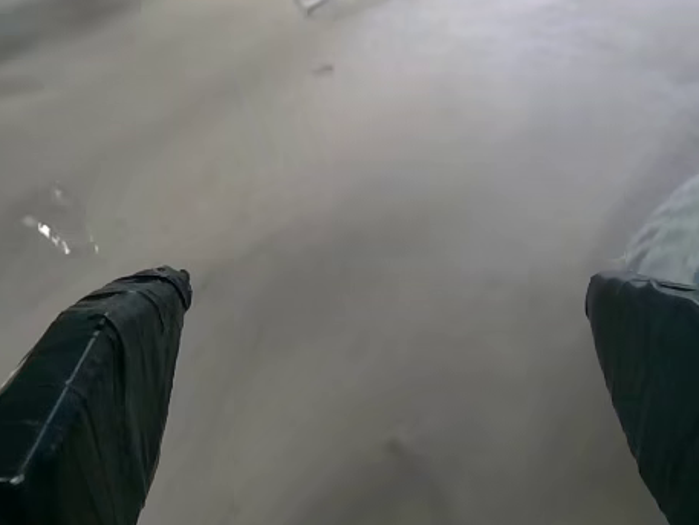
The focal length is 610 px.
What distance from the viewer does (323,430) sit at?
124 millimetres

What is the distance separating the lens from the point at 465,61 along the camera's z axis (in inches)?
8.33

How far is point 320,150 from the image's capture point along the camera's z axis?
19.2cm

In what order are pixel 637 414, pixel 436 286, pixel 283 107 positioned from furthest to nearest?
1. pixel 283 107
2. pixel 436 286
3. pixel 637 414

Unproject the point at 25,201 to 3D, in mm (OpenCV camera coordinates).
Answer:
(-110, -21, 198)

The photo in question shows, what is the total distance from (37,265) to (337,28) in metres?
0.147

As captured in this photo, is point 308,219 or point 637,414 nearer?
point 637,414

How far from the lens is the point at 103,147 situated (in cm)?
21.1

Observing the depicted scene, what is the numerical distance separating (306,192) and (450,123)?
5.2 centimetres

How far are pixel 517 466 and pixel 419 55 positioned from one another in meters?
0.157

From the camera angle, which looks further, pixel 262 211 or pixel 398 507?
pixel 262 211

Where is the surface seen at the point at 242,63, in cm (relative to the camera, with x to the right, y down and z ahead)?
(-4.3, -7.9, 23.5)

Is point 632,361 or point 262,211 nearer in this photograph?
point 632,361

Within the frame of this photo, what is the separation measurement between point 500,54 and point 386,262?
10.2 centimetres

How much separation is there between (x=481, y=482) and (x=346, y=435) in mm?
27

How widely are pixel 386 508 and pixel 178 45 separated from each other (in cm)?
21.4

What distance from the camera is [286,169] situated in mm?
188

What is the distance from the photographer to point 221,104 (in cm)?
21.8

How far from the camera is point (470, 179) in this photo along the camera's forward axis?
6.76 inches

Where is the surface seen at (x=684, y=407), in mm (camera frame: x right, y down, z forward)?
(41, 18, 76)

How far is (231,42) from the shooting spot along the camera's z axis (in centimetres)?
24.8

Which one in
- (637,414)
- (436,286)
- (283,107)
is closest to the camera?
(637,414)

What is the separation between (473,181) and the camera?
17.1 centimetres
